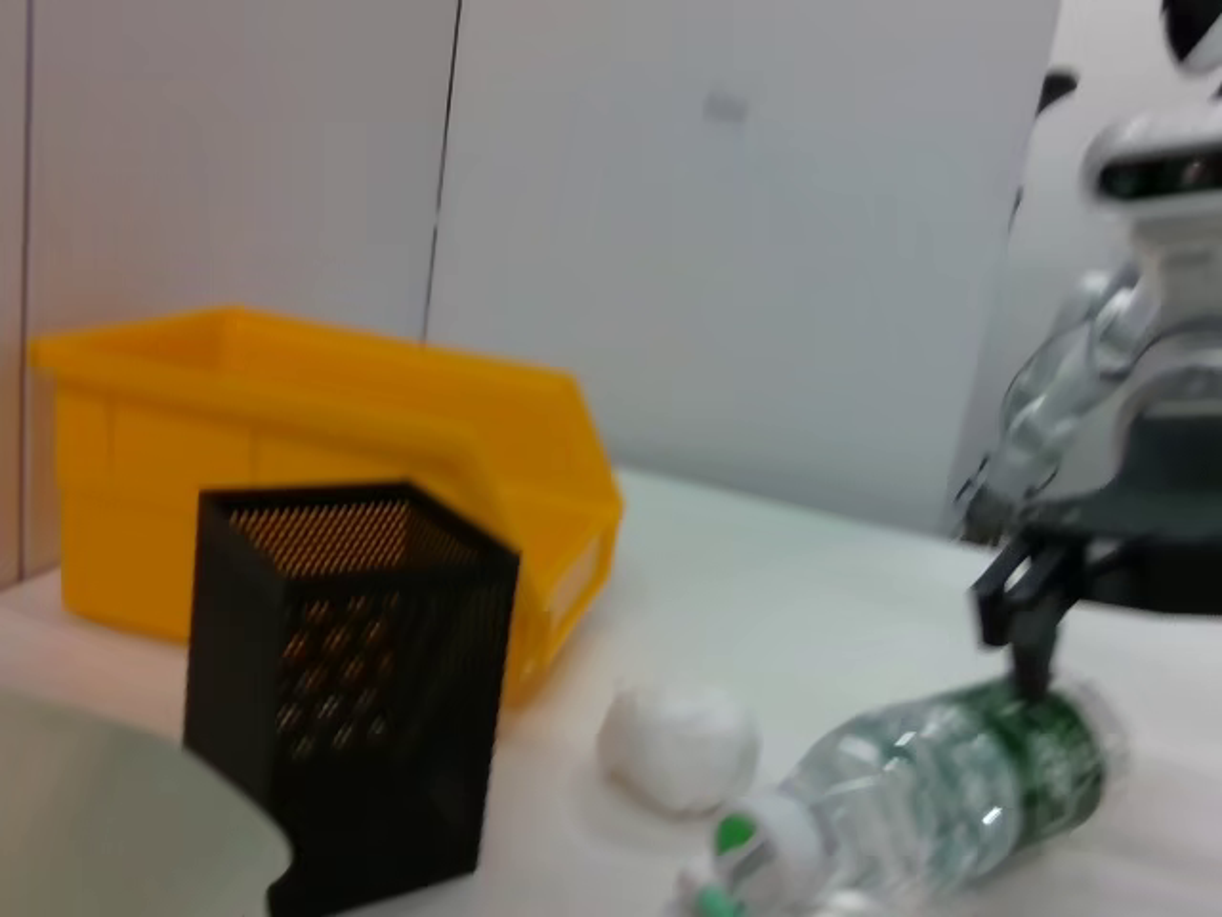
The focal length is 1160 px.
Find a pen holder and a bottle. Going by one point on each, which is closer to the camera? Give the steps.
Pen holder: pixel (356, 671), depth ≈ 31.7 cm
Bottle: pixel (917, 805), depth ≈ 36.2 cm
Comparison: 31.7 < 36.2
Closer to the camera: pen holder
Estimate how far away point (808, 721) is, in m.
0.506
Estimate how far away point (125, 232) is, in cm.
54.5
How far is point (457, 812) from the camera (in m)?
0.355
